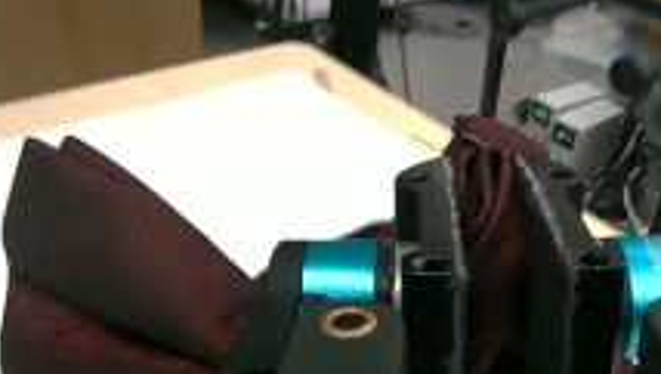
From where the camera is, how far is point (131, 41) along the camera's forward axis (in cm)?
193.8

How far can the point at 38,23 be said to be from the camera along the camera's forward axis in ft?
5.891

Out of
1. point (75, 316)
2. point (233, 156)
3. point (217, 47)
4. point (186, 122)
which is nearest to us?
point (75, 316)

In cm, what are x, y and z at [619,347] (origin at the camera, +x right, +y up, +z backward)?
(3.5, -2.0, -7.8)

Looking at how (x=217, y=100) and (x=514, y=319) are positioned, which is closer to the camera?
(x=514, y=319)

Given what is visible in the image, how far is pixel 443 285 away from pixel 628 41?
258.8 centimetres

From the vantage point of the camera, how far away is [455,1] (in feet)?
9.008

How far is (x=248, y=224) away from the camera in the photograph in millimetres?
411

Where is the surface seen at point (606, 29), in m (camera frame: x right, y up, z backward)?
(1.059, 0.605, -2.467)

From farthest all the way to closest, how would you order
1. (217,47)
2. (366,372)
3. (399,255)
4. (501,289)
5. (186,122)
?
(217,47) → (186,122) → (501,289) → (399,255) → (366,372)

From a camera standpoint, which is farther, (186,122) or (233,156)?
(186,122)

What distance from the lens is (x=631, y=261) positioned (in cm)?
7.9

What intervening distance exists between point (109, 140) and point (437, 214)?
1.416ft

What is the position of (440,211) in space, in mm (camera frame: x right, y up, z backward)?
(15, -3, -92)

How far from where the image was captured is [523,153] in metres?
0.123

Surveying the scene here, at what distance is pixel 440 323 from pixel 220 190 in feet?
1.220

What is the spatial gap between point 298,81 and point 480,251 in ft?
1.591

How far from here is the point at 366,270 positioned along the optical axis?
0.083 metres

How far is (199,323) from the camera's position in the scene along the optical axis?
123 mm

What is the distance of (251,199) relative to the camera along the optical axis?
434mm

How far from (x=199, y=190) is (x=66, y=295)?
306 mm

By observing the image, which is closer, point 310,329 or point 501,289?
point 310,329
